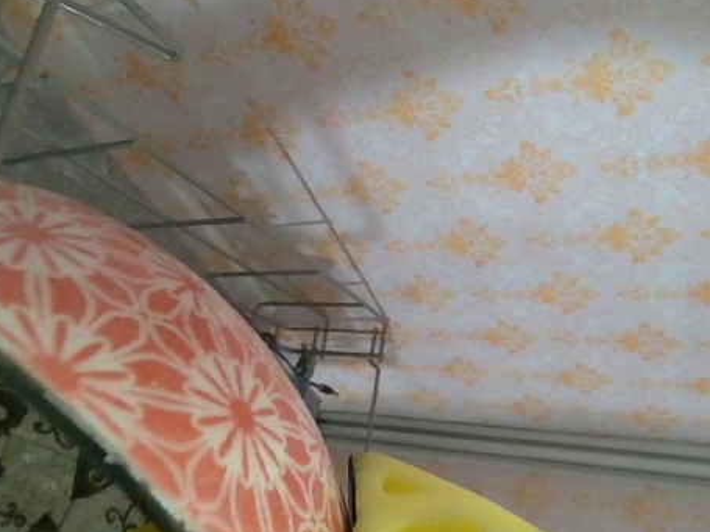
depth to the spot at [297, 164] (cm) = 49.5
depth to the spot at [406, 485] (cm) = 8.1
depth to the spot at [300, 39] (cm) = 39.8
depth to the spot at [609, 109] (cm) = 38.2
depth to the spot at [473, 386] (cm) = 70.9
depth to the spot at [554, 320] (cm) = 56.9
